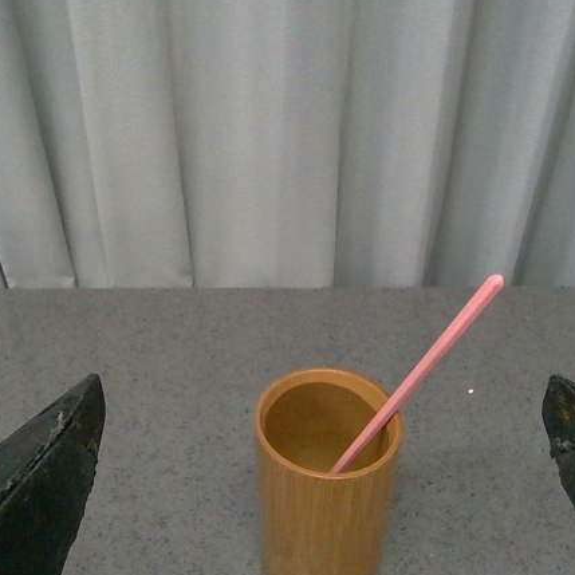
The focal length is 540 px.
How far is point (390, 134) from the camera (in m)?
0.582
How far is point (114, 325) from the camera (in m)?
0.581
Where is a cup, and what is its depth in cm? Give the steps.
Pixel: (321, 518)
Edge pixels: (259, 476), (393, 476)
Apparent size = 393 − 259 = 134 px
True size ≈ 7.4 cm
Distance = focal length × true size / apparent size = 540 × 7.4 / 134 = 29.8 cm
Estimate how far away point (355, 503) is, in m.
0.280
